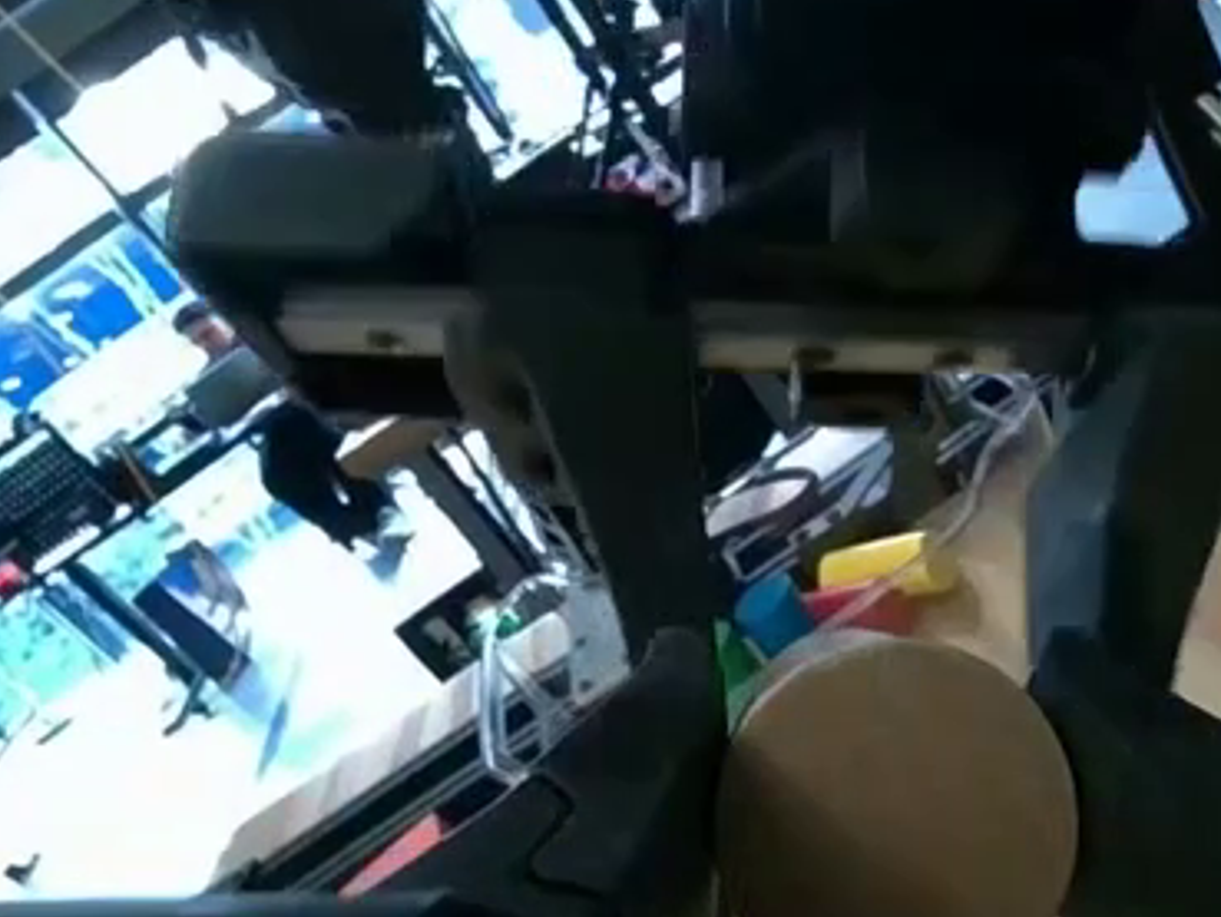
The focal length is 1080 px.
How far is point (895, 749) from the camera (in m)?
0.088
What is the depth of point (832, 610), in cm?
51.5
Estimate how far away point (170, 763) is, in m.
3.846
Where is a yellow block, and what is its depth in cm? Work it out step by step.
Pixel: (898, 554)
Edges: (822, 564), (954, 564)
Size in pixels = 954 − 822 = 132 px
Real size ≈ 6.5 cm
Depth = focal length × real size ÷ size in pixels = 1080 × 6.5 ÷ 132 = 53.2 cm
